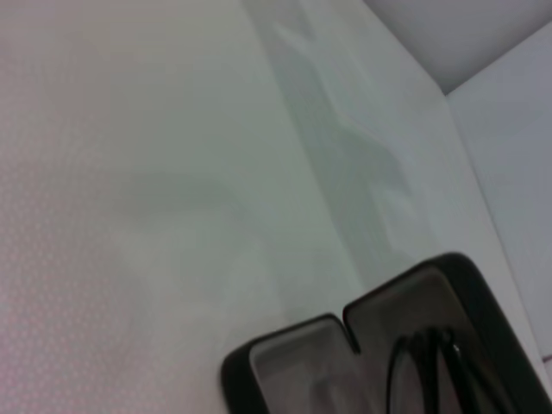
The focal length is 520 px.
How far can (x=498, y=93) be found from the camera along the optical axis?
22.32 inches

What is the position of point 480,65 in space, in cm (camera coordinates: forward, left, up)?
(59.5, -22.4, 16.1)

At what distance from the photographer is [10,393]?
108mm

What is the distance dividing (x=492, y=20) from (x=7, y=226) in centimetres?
54.6

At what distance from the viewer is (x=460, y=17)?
0.538 m

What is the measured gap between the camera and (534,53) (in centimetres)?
55.5

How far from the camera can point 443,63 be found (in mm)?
583

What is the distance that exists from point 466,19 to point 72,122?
1.614 ft

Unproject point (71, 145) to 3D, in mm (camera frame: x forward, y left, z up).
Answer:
(148, 59, 18)

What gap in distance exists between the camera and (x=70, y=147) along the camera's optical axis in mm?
148

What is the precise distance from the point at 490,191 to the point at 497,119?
8.3cm

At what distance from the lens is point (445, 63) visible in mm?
584

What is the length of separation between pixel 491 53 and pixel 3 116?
0.559 meters

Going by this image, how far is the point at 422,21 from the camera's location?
534 mm

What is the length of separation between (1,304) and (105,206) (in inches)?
1.63

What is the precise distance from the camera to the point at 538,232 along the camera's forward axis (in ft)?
1.601

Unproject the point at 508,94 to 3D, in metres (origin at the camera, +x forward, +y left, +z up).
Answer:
(0.558, -0.240, 0.121)

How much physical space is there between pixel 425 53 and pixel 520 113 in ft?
0.383
